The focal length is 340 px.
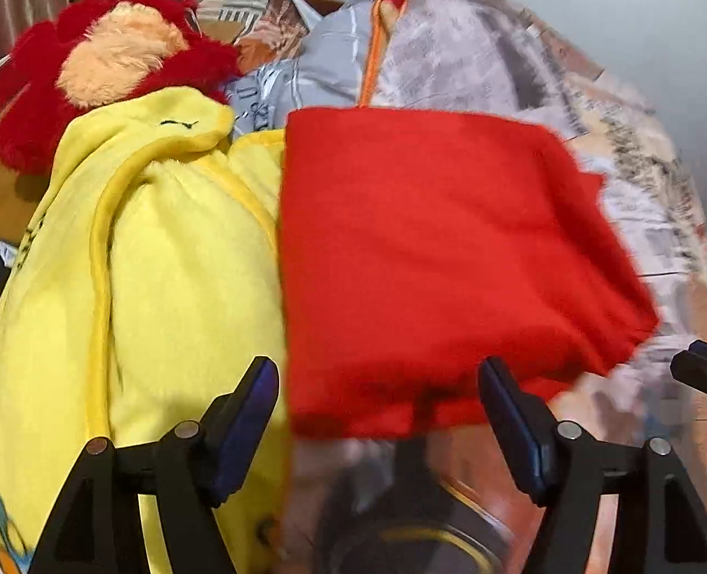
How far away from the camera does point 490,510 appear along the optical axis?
6.09 inches

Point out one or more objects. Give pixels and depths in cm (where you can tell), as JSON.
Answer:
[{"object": "yellow fleece garment", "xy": [157, 277], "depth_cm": 14.3}, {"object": "red garment", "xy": [431, 261], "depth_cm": 16.0}, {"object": "grey pillow", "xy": [323, 63], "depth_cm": 30.8}, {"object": "newspaper-print bedspread", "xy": [487, 56], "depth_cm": 32.9}, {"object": "red plush toy", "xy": [101, 63]}]

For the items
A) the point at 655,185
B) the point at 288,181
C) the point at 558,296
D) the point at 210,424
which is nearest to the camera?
the point at 210,424

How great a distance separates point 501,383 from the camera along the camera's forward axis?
0.293 ft

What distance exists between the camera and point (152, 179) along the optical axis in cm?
16.2

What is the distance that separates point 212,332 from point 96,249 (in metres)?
0.07

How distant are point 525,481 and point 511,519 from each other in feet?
0.47

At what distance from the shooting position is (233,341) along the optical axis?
0.15 m

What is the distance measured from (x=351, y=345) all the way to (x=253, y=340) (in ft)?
0.16

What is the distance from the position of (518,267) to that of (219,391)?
0.16 metres

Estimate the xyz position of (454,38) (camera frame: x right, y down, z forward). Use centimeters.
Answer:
(11.8, -30.2, 31.7)

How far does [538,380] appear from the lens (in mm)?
166

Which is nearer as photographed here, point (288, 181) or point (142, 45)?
point (288, 181)

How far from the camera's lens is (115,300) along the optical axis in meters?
0.13

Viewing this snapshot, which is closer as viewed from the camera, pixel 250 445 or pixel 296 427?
pixel 250 445

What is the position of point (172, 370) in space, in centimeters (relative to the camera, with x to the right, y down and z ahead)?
(-8.0, 3.7, 13.1)

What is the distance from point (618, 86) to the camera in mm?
423

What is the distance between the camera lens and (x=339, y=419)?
0.464ft
